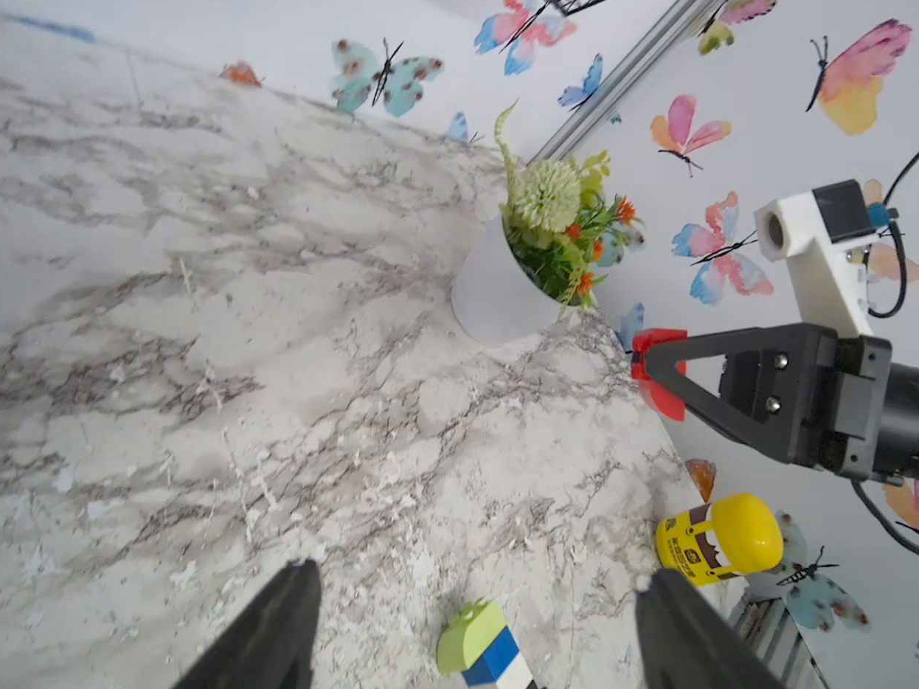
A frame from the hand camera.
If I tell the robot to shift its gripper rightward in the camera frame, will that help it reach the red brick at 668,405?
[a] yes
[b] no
[a]
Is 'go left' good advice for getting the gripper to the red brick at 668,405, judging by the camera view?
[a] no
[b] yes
[a]
